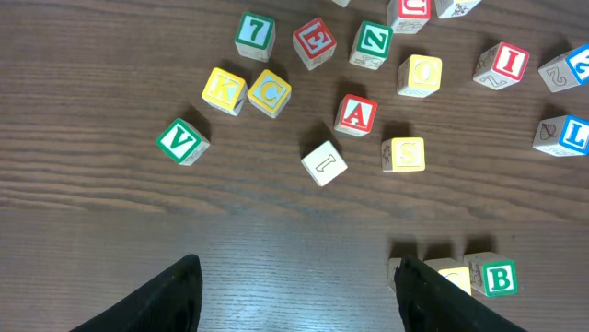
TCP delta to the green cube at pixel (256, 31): 3.6 cm to the left / 6.3 cm up / 22.1 cm forward
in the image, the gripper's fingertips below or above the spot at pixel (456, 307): above
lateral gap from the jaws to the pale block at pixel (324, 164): 2.5 cm to the right
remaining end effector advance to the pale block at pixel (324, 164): 16.8 cm
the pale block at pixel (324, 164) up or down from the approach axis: down
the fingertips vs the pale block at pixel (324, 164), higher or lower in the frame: lower
